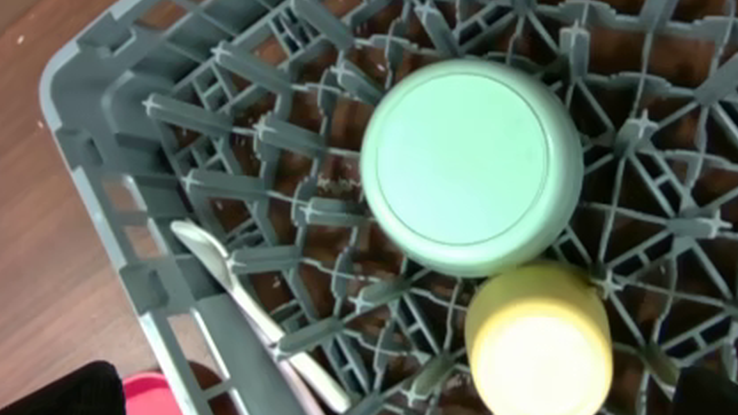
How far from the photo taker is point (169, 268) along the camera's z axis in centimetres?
35.3

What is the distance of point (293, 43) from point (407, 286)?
0.600 ft

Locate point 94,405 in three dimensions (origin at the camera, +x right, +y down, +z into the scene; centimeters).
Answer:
(-4.1, 3.0, 9.0)

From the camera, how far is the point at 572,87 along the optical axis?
33.1 cm

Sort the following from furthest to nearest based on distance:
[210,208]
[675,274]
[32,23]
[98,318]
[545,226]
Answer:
[32,23]
[98,318]
[210,208]
[675,274]
[545,226]

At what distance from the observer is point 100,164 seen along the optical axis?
357 mm

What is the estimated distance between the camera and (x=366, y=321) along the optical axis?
37.2cm

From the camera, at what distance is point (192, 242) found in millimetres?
364

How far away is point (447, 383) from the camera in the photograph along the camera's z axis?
0.361m

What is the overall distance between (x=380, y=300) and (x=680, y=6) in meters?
0.248

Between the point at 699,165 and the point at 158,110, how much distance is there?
0.308 metres

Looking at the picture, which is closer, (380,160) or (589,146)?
(380,160)

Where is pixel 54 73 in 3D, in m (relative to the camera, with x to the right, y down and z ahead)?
(-0.188, -0.081, 0.349)

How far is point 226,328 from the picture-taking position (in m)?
0.362

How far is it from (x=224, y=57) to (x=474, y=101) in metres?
0.155

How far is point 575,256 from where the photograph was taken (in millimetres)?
332

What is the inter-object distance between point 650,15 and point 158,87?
322 millimetres

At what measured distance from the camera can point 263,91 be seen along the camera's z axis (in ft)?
1.321

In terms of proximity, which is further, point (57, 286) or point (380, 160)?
point (57, 286)

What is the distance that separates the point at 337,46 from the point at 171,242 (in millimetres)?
163

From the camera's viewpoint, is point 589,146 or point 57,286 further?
point 57,286

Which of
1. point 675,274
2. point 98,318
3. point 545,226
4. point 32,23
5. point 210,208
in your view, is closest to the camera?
point 545,226

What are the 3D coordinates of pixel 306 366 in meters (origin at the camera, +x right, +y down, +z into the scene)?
(-0.038, 0.098, 0.364)
